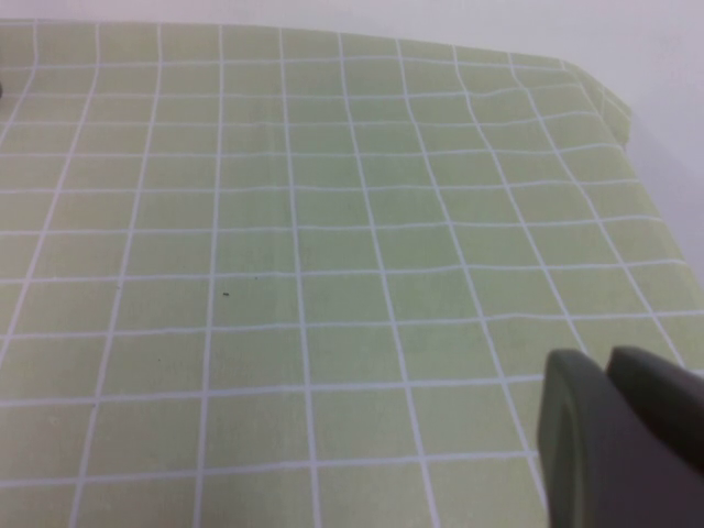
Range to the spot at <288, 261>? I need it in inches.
14.9 in

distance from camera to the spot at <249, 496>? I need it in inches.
10.8 in

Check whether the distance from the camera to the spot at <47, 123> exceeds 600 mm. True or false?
false

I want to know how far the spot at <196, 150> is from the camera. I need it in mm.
453 mm

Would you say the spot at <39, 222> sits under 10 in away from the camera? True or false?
false

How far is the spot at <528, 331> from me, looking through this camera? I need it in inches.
13.9 in

